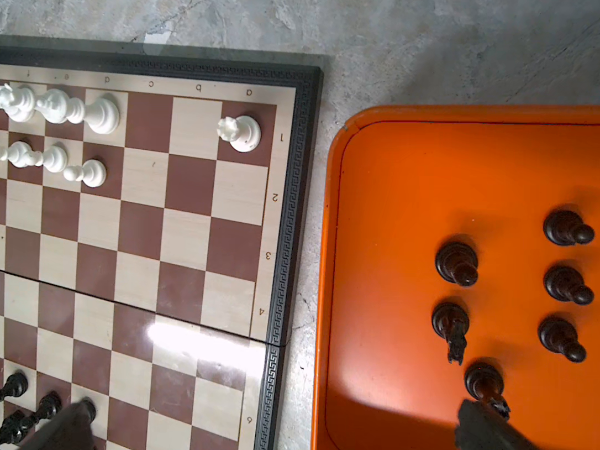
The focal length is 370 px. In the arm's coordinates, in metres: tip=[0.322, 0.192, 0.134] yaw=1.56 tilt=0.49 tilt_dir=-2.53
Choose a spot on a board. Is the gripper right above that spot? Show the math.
Board: at (119, 290)
Going straight down, the gripper lands at: (316, 324)
Error right in the image ≈ -0.134 m
Error up in the image ≈ -0.008 m (measured in the arm's xy plane; from this camera angle, the point appears above the landing spot)
Image right, in the arm's axes = (cos(yaw), sin(yaw)) = (cos(1.56), sin(1.56)) = (0.011, 1.000)
Image up, in the arm's axes = (-sin(yaw), cos(yaw)) = (-1.000, 0.011)
Move = error right * image right + error up * image up = -0.134 * (0.011, 1.000) + (-0.008) * (-1.000, 0.011) = (0.007, -0.134) m
Target = tip + move = (0.322, 0.192) + (0.007, -0.134) = (0.329, 0.058) m
Length of the move = sqrt(0.007^2 + (-0.134)^2) = 0.134 m
Lined up (within 0.02 m)? 0.134 >= 0.02, so no
